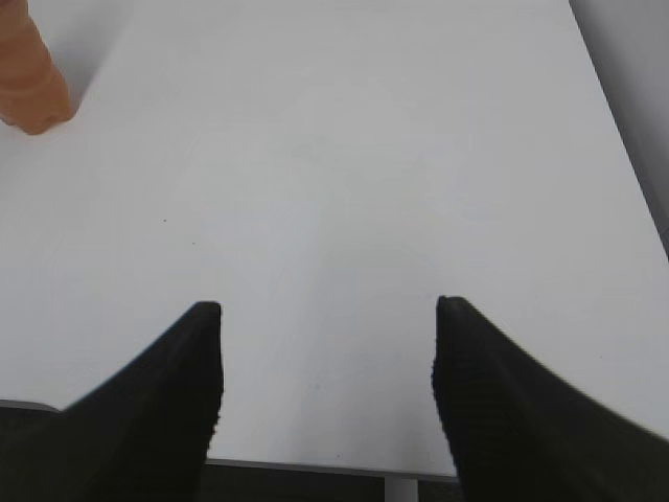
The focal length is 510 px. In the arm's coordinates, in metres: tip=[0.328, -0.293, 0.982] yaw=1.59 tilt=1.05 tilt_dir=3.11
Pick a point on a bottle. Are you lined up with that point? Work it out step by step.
Bottle: pixel (33, 88)
Spot straight below the gripper: (300, 492)
Error right in the image: about -0.221 m
Error up in the image: about 0.294 m
Image right, in the arm's axes = (cos(yaw), sin(yaw)) = (cos(1.59), sin(1.59)) = (-0.019, 1.000)
Image up, in the arm's axes = (-sin(yaw), cos(yaw)) = (-1.000, -0.019)
Move = error right * image right + error up * image up = -0.221 * (-0.019, 1.000) + 0.294 * (-1.000, -0.019) = (-0.290, -0.227) m
New position = tip + move = (0.328, -0.293) + (-0.290, -0.227) = (0.038, -0.520) m
Length of the move = sqrt((-0.290)^2 + (-0.227)^2) = 0.368 m
Lined up (within 0.02 m)? 0.368 >= 0.02, so no
